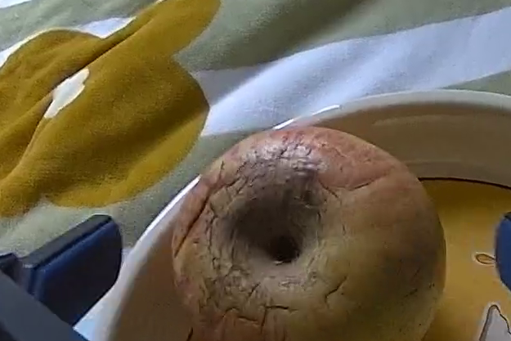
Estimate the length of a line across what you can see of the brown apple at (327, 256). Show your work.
Actual span ≈ 6.9 cm
Edges: (171, 265), (446, 250)
Apparent span = √((446 - 171)² + (265 - 250)²) = 275 px
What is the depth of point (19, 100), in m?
0.516
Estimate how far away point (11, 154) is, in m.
0.471
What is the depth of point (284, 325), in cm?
13.2
